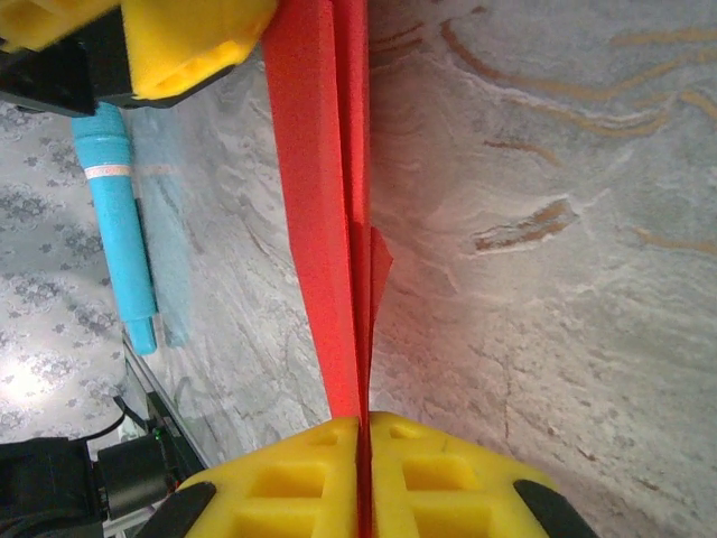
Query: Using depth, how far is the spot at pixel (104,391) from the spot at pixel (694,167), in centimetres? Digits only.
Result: 77.5
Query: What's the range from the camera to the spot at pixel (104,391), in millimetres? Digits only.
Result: 667
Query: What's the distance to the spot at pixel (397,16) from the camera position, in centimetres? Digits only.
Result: 11.0
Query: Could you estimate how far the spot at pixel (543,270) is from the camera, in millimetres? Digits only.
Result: 87
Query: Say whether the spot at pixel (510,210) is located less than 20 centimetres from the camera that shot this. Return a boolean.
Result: True
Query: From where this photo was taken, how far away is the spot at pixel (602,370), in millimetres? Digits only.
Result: 81
